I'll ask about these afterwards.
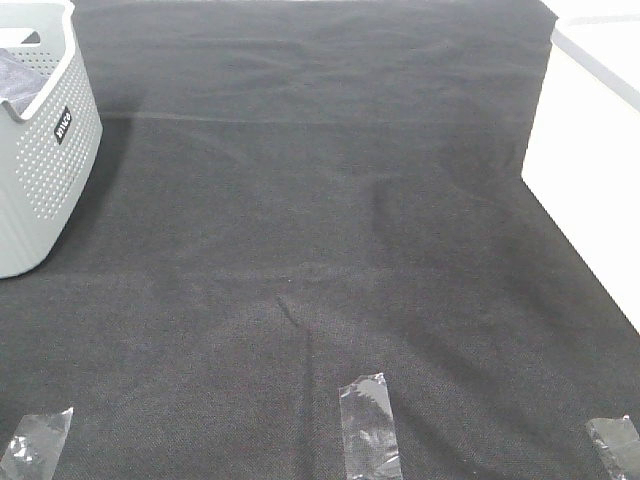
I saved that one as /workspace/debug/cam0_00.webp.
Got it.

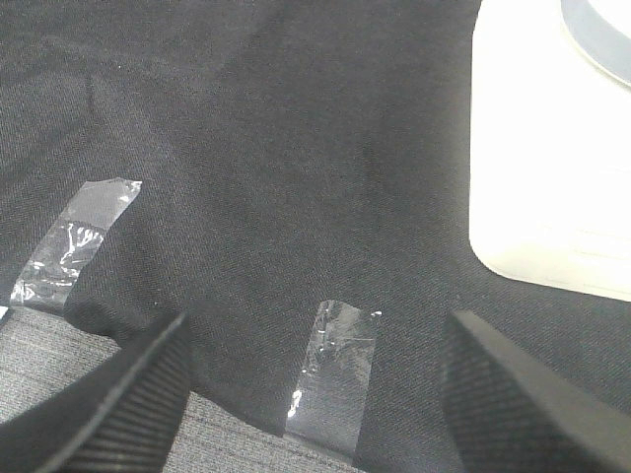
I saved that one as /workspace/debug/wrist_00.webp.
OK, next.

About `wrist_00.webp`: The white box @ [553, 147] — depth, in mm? 256 mm.
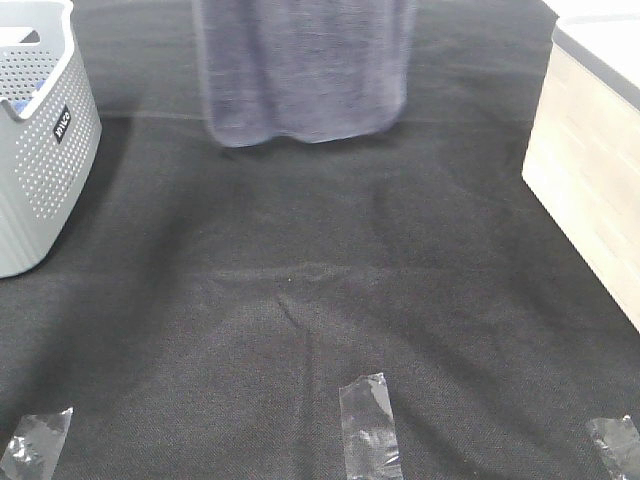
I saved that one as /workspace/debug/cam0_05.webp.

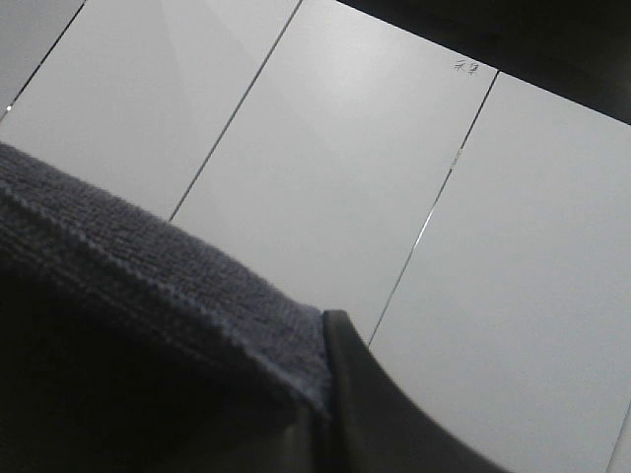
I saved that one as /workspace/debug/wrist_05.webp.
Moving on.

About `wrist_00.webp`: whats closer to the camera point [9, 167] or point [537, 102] Point [537, 102].
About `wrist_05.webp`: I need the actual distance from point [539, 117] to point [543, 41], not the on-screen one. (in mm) 2167 mm.
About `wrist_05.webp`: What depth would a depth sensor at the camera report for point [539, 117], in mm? 807 mm.
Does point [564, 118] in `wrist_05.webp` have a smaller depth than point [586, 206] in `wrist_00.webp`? No.
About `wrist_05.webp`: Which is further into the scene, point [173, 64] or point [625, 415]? Point [173, 64].
